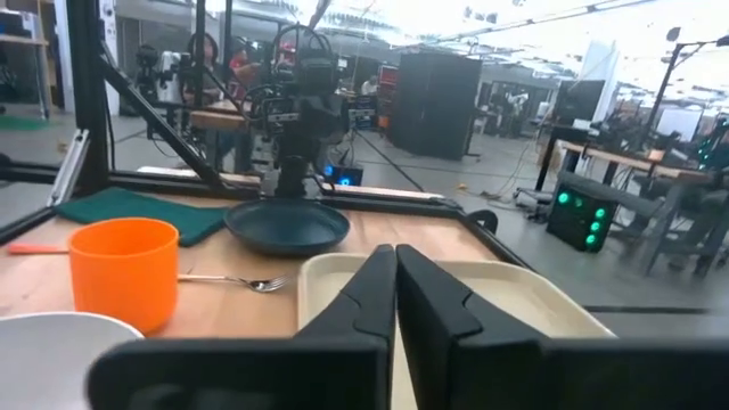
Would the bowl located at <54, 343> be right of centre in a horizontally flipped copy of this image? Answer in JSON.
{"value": "yes"}
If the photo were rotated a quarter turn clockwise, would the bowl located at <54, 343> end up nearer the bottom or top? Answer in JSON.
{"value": "top"}
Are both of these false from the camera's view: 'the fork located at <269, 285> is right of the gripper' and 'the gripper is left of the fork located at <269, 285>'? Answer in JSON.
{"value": "yes"}
